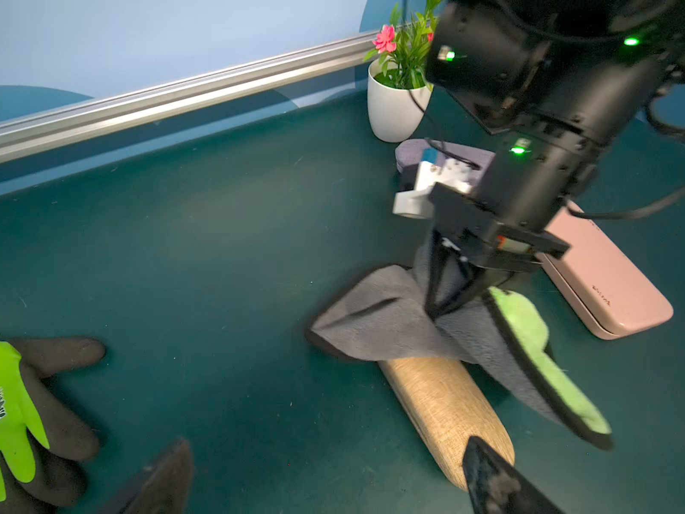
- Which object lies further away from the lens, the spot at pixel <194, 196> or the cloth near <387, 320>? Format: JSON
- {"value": "spot at pixel <194, 196>"}
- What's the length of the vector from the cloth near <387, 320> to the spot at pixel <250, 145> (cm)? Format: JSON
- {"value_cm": 33.5}
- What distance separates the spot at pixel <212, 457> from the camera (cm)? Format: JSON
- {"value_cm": 23.7}
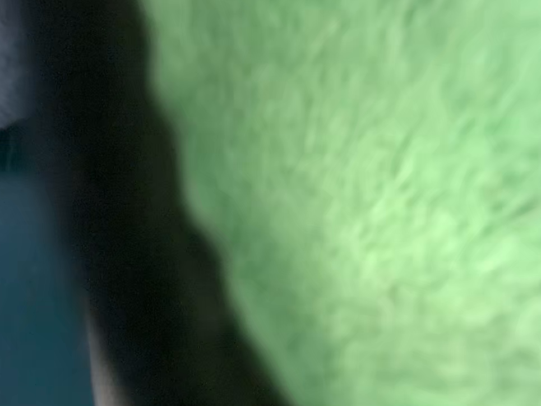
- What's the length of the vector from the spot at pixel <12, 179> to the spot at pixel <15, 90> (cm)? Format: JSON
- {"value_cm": 2.4}
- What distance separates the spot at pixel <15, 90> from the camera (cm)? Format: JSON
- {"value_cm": 10.6}
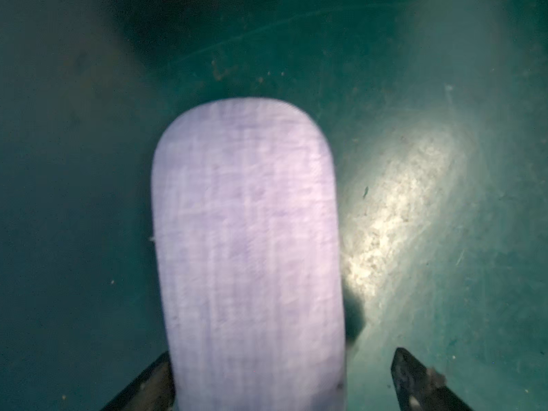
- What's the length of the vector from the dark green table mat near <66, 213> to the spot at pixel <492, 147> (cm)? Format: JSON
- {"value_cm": 19.2}
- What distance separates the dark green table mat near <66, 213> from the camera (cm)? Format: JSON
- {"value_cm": 10.2}
